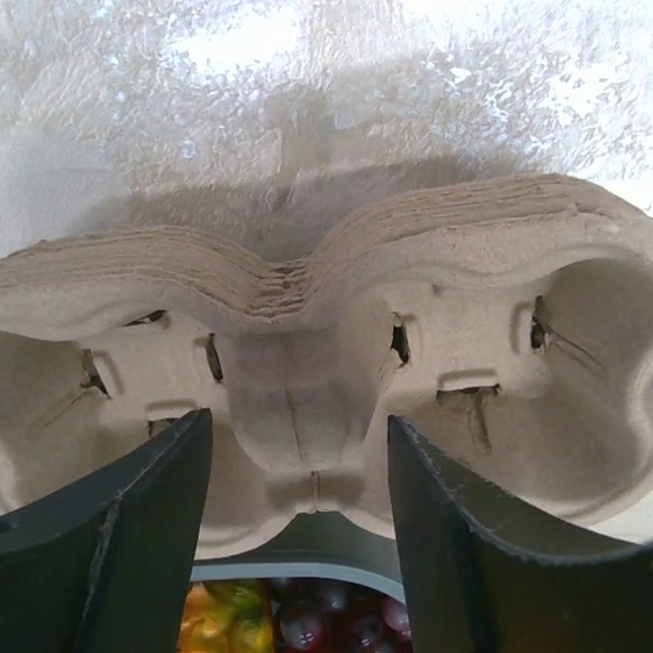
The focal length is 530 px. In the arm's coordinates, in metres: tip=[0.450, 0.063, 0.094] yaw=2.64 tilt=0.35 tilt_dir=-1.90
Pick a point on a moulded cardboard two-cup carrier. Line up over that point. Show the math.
Moulded cardboard two-cup carrier: at (525, 316)
Going straight down, the gripper lands at: (297, 418)
Offset right in the image ≈ 0.071 m
Offset up in the image ≈ 0.015 m
Image right, in the arm's axes = (cos(yaw), sin(yaw)) = (cos(2.64), sin(2.64)) = (-0.877, 0.481)
Image up, in the arm's axes = (-sin(yaw), cos(yaw)) = (-0.481, -0.877)
Move = offset right × image right + offset up × image up = 0.071 × (-0.877, 0.481) + 0.015 × (-0.481, -0.877) = (-0.069, 0.021) m
Goal = tip + move = (0.450, 0.063) + (-0.069, 0.021) = (0.381, 0.084) m
Distance to move = √((-0.069)² + 0.021²) = 0.072 m
Lined up before the move (within 0.02 m)? 0.072 ≥ 0.02, so no
